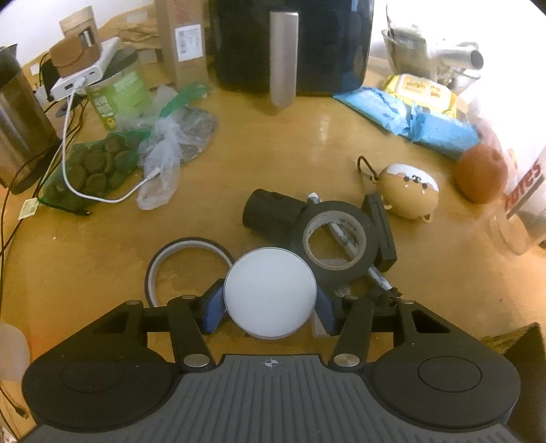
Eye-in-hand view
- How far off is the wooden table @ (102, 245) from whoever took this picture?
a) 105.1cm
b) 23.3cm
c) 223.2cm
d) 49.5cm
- b) 23.3cm
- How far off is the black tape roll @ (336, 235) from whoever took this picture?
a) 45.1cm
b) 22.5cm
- b) 22.5cm
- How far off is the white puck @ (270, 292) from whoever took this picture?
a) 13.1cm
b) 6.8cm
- a) 13.1cm
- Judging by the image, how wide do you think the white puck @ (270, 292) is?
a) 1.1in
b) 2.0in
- b) 2.0in
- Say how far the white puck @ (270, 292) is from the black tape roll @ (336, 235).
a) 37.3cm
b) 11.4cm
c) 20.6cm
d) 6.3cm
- b) 11.4cm
